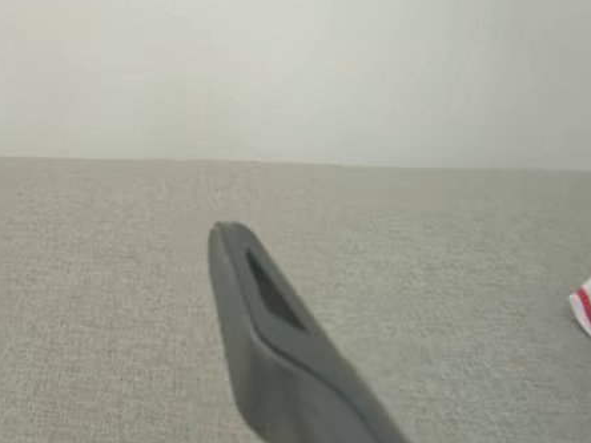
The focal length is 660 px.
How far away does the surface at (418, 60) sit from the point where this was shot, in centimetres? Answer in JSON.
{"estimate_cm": 62.6}
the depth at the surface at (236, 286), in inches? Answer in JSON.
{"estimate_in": 3.8}
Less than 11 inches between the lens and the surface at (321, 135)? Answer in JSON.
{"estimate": false}
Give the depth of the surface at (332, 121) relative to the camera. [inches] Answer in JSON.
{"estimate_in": 25.2}
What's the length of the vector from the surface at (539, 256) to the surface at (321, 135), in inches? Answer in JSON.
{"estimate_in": 11.5}
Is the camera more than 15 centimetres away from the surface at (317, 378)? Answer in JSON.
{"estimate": false}
